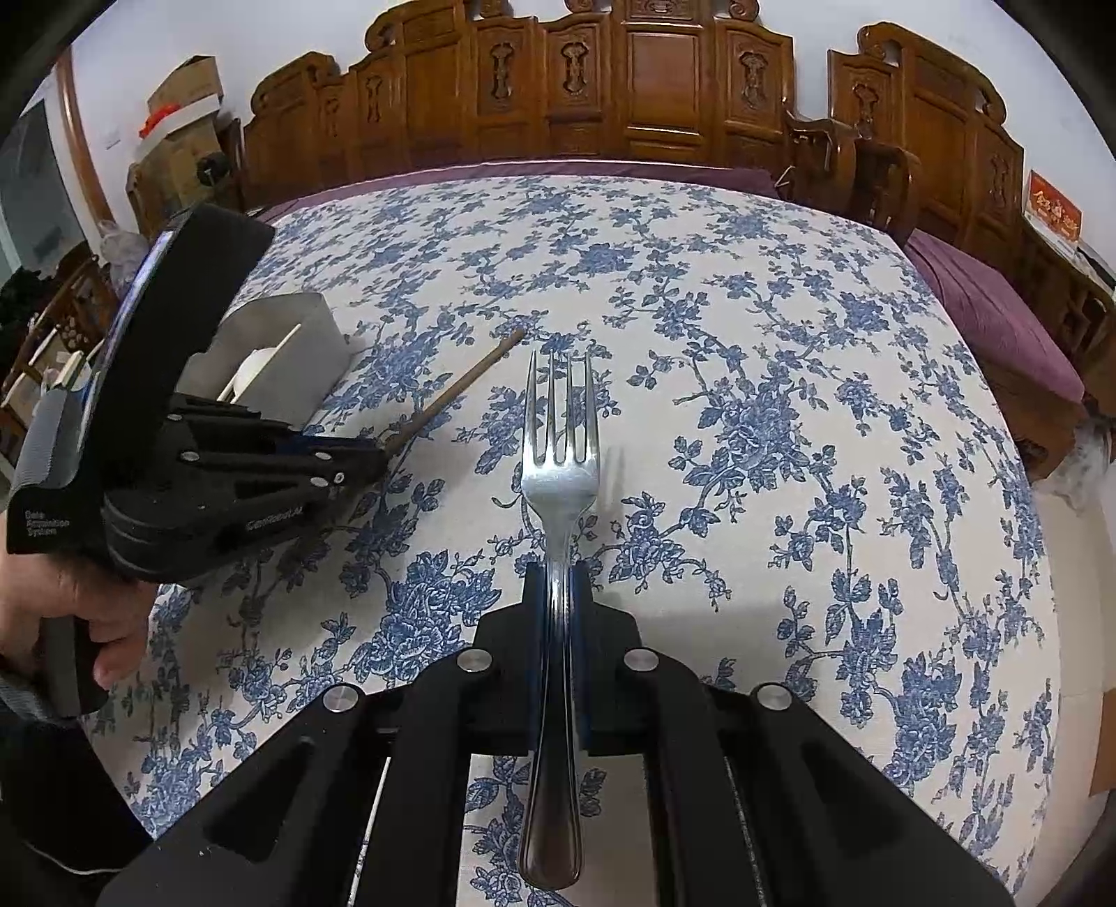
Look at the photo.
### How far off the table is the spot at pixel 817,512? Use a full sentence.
Relative to the table, the height of the spot at pixel 817,512 is 0.0 centimeters.

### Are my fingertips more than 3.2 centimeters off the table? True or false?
True

